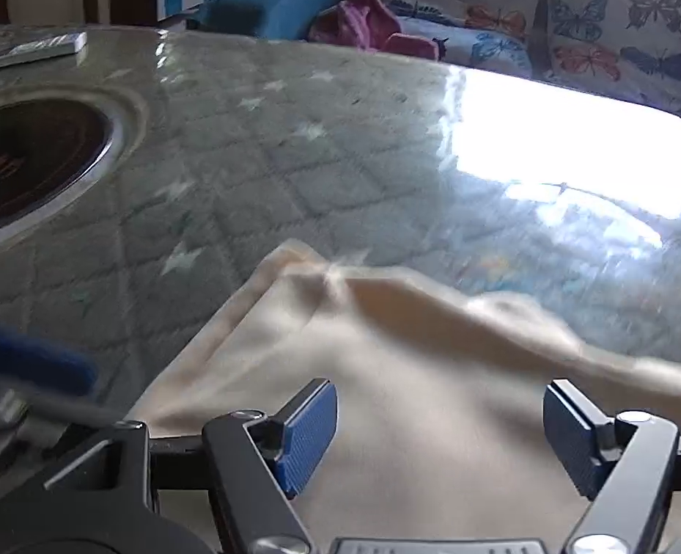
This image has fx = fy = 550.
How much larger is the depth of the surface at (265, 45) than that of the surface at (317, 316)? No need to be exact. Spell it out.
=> Thirty-two centimetres.
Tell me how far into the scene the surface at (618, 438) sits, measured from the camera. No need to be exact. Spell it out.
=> Nine centimetres.
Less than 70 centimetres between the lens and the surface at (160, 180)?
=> Yes.
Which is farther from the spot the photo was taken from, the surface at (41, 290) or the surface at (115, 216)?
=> The surface at (115, 216).
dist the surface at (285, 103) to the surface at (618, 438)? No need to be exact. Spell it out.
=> Thirty-eight centimetres.
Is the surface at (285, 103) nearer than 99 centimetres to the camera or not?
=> Yes.
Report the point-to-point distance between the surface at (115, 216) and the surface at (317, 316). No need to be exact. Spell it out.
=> Fifteen centimetres.
